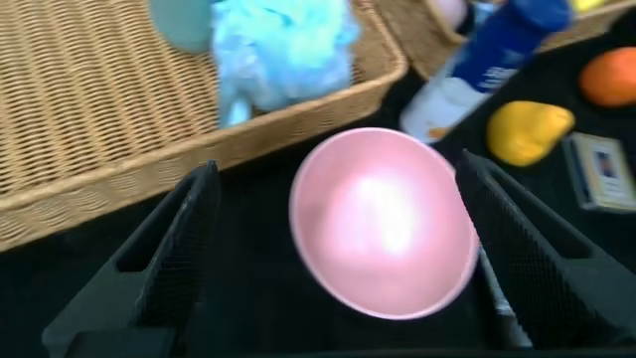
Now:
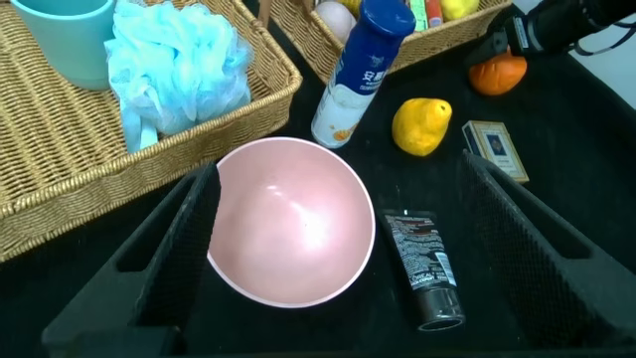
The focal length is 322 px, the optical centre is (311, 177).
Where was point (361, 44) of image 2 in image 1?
[497, 34]
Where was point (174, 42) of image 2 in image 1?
[288, 11]
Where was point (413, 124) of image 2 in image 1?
[520, 131]
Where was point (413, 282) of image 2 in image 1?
[498, 307]
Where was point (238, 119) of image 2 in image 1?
[334, 102]
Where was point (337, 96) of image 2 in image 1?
[448, 91]
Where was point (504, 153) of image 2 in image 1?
[615, 176]
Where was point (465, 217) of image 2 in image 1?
hidden
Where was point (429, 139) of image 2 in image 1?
[533, 149]
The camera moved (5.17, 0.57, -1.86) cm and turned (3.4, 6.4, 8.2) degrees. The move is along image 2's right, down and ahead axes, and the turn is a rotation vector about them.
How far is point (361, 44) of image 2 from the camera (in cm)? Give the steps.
Match in image 1: (497, 34)
Lens distortion: small
Without the rotation = (497, 34) rotated by (-3.4, -6.4, -8.2) degrees = (429, 42)
Disparity in x = 429 - 361 = 68 px
Pixels from centre = 429 - 311 = 118 px
Depth = (focal length × move right - pixels from centre × move ahead) / disparity = (322 × 5.17 - 118 × (-1.86)) / 68 = (1664.74 - (-219.48)) / 68 = 1884.22 / 68 = 27.7 cm
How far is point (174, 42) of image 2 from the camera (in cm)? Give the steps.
Match in image 1: (288, 11)
Lens distortion: small
Without the rotation = (288, 11) rotated by (-3.4, -6.4, -8.2) degrees = (231, 39)
Disparity in x = 231 - 174 = 57 px
Pixels from centre = 231 - 311 = -80 px
Depth = (focal length × move right - pixels from centre × move ahead) / disparity = (322 × 5.17 - (-80) × (-1.86)) / 57 = (1664.74 - 148.8) / 57 = 1515.94 / 57 = 26.6 cm
